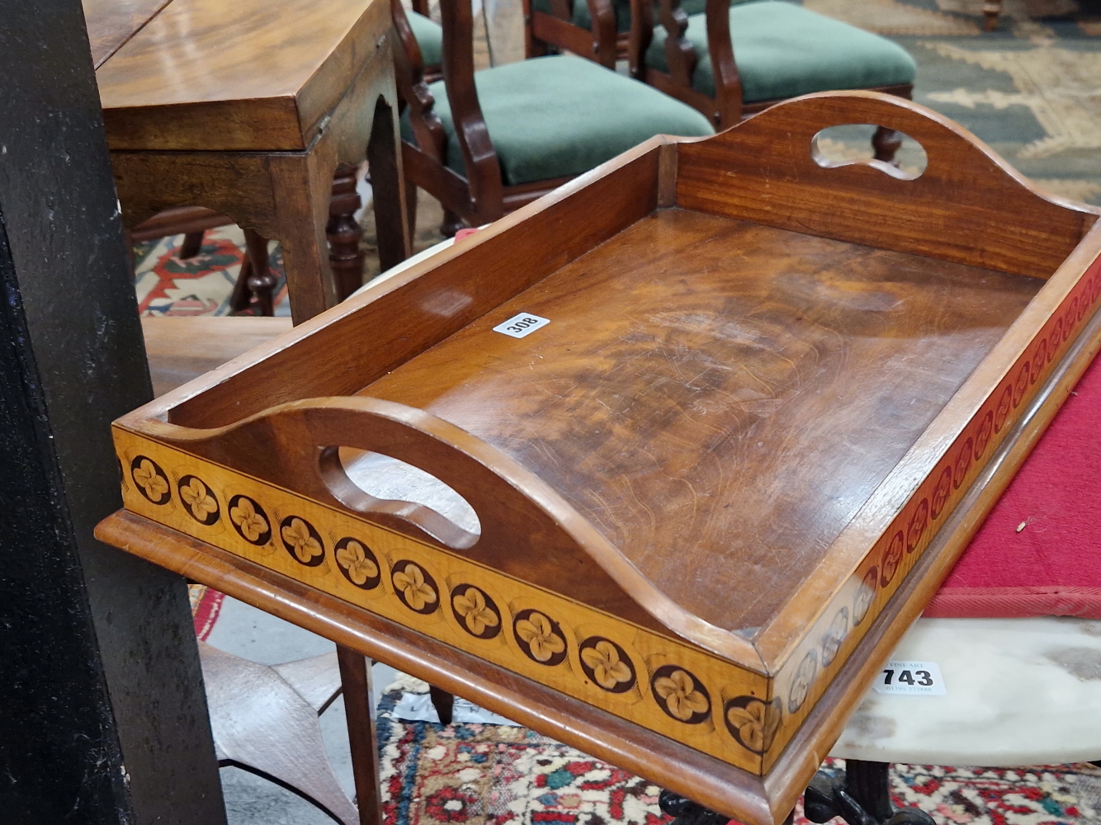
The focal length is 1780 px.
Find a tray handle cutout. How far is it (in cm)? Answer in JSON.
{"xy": [399, 494], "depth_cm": 116.5}
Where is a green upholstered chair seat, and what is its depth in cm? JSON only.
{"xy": [563, 117], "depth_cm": 212.6}
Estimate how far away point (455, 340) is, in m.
1.318
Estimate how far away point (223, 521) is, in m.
1.070
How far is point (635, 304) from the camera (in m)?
1.367
